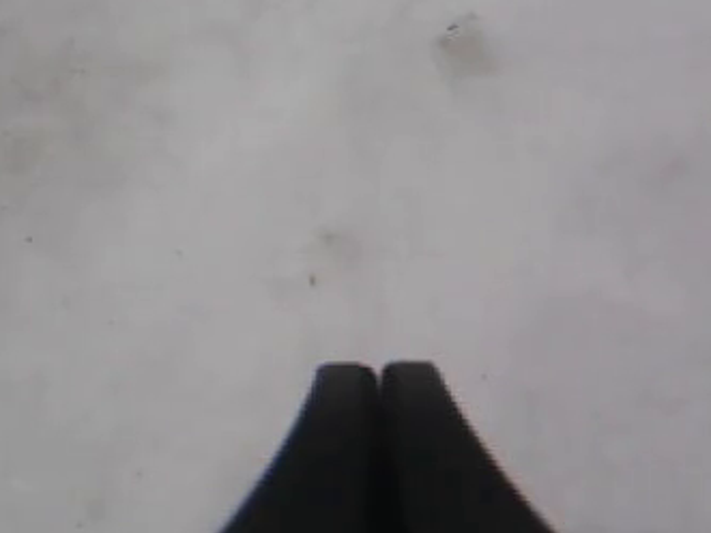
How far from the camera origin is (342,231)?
23.3cm

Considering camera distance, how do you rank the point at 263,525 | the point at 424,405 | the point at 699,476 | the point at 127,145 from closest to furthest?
the point at 263,525
the point at 424,405
the point at 699,476
the point at 127,145

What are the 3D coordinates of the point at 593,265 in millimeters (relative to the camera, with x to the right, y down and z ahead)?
(51, 0, 224)

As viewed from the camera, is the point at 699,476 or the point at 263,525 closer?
the point at 263,525

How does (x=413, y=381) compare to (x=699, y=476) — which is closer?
(x=413, y=381)

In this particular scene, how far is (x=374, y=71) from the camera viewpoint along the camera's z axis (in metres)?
0.256

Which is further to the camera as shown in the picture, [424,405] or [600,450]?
[600,450]

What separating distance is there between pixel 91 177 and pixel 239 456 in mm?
79

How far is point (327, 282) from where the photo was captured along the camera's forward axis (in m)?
0.226

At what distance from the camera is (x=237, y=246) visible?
0.233 meters

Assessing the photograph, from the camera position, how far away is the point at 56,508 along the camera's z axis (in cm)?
20.6

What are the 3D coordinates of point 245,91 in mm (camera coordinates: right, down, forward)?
(-27, -43, 256)

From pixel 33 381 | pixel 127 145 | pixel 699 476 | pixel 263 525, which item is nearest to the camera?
pixel 263 525

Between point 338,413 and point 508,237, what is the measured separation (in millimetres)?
132

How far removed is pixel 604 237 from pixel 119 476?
0.110m

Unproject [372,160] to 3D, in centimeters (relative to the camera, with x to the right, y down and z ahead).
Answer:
(0.4, -2.5, 24.2)

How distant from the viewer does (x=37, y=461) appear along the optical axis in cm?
21.1

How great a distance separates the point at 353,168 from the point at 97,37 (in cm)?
8.1

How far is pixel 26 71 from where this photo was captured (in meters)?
0.265

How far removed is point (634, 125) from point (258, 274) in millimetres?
93

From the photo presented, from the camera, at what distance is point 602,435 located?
204 millimetres

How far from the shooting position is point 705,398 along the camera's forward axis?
0.207m

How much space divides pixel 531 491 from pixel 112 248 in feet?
0.339
